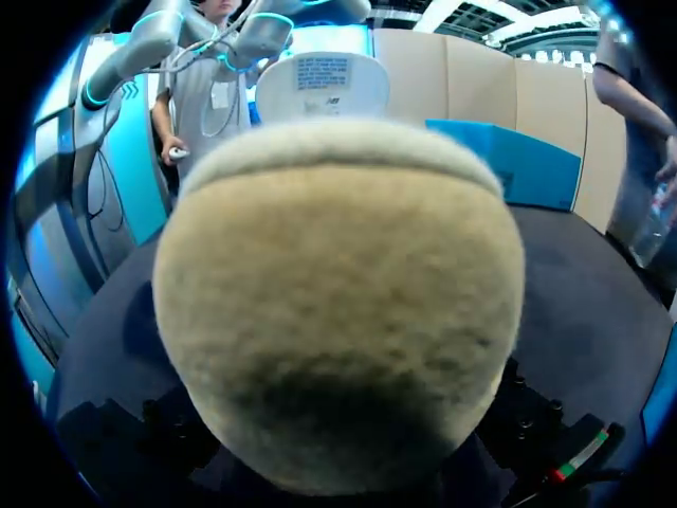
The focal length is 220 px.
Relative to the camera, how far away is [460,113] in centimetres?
150.7

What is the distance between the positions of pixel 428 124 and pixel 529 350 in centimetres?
63.0

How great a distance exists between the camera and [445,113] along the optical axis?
1530mm

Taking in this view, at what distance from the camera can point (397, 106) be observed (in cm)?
154.3

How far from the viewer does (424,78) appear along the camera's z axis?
1360 mm

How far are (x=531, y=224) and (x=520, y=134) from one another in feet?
0.53

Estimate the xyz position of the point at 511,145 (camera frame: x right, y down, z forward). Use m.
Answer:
(0.271, -0.197, 0.274)

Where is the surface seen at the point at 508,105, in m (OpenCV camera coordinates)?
(1.492, -1.495, 1.358)

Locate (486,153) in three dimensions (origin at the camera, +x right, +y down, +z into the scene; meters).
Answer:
(0.230, -0.184, 0.305)

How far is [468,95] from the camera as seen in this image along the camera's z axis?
1.39 meters

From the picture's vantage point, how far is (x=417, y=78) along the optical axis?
1.37 m

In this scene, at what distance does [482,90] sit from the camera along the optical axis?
4.359 feet

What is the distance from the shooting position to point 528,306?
0.14 metres

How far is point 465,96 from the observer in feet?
4.60

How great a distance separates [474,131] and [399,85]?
1663 mm

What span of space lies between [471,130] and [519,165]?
0.11 meters
